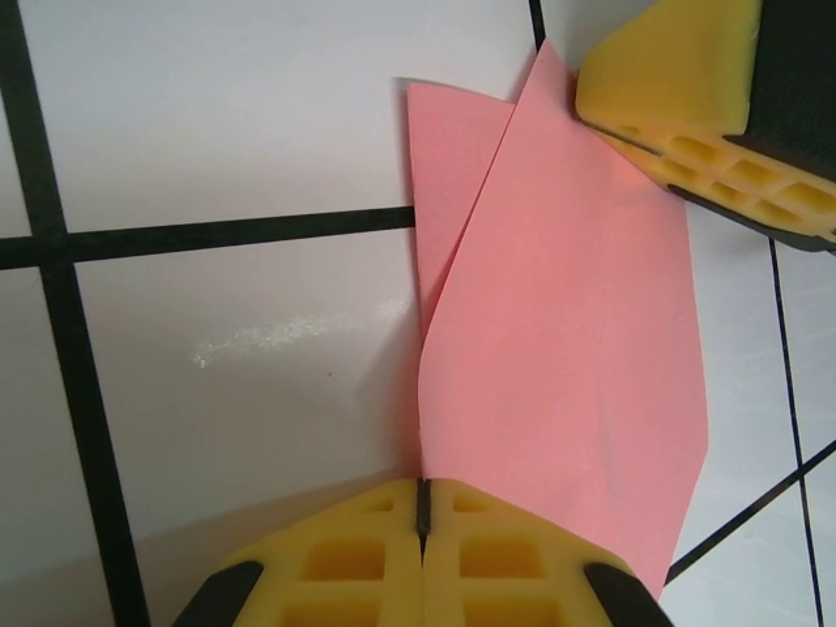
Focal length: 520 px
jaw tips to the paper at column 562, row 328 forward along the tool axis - 36 mm
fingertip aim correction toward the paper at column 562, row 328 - 32 mm to the right and 17 mm up
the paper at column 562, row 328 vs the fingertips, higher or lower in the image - higher
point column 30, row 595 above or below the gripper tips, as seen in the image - below
